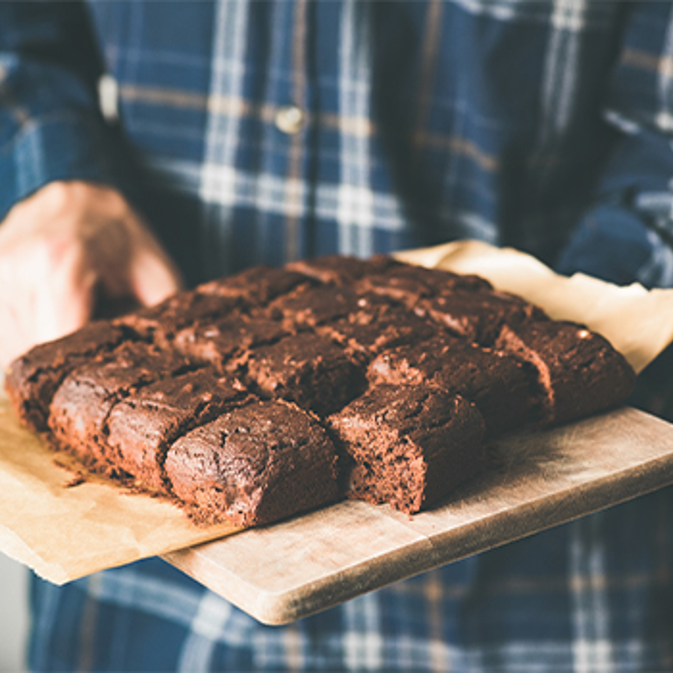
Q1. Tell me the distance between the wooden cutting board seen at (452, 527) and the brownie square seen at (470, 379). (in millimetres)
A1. 77 mm.

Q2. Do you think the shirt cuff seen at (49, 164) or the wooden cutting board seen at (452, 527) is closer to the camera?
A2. The wooden cutting board.

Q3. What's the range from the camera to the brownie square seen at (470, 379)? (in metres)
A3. 0.53 m.

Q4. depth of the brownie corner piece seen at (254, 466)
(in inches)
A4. 19 in.

